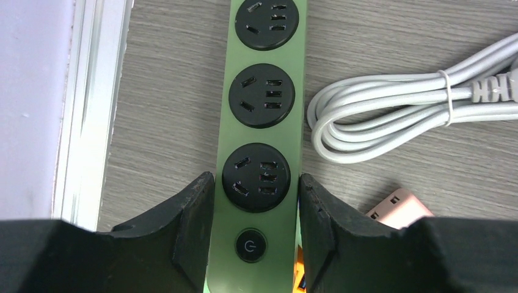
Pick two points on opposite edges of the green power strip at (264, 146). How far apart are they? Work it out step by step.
Physical size: about 4.3 cm
Edges: (218, 142), (301, 150)
Apparent size = sqrt((301 - 218)^2 + (150 - 142)^2) = 83 px
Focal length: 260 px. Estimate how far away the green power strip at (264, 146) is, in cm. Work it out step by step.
Depth = focal length * physical size / apparent size = 260 * 4.3 / 83 = 13.5 cm
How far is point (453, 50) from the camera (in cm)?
18.0
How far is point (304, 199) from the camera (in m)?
0.119
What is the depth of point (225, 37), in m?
0.205
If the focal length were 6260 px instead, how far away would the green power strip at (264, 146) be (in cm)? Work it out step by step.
Depth = focal length * physical size / apparent size = 6260 * 4.3 / 83 = 324.3 cm
